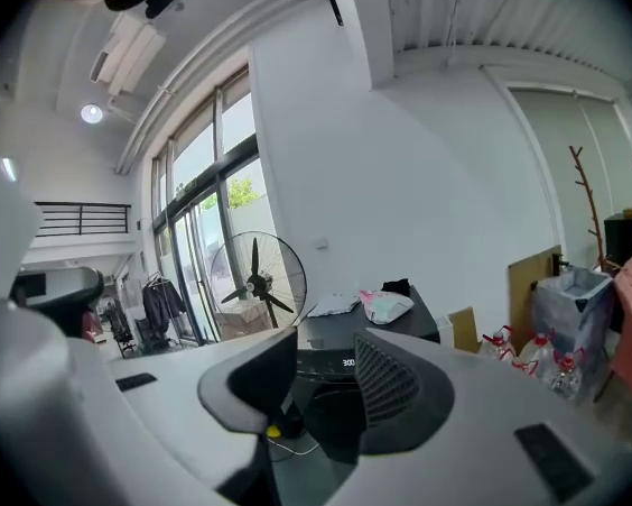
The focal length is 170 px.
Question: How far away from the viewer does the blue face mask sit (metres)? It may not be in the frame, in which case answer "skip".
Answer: skip

Question: Find a standing fan and give the pixel. It may not be in the frame, in which case answer "skip".
Answer: x=260, y=281

Question: Give me the direct distance from point x=178, y=181 to point x=389, y=245. I need it in metres.
Answer: Point x=178, y=181 and point x=389, y=245 are 4.6 m apart.

Question: Depth difference? point x=230, y=127 vs. point x=464, y=263. I need it in metres.
Answer: The front-to-back separation from point x=464, y=263 back to point x=230, y=127 is 1.3 m.

